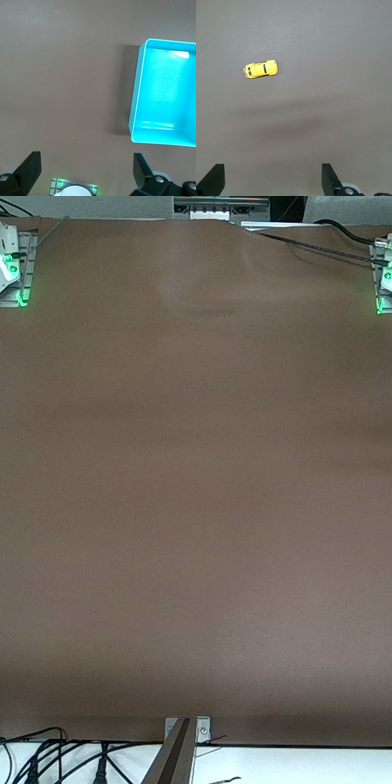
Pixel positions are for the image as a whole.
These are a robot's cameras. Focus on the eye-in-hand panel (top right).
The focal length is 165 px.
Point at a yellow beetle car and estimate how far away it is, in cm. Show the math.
Location: (260, 69)
Edges: (244, 72), (277, 66)
Size in pixels = sqrt((277 - 244)^2 + (72 - 66)^2) = 34 px
Actual size ≈ 10.8 cm
Depth = focal length * actual size / size in pixels = 165 * 10.8 / 34 = 52.4 cm
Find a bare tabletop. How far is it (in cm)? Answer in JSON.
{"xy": [350, 64], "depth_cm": 54.3}
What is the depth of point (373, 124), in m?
0.594
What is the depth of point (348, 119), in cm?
58.9
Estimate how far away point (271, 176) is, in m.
0.641
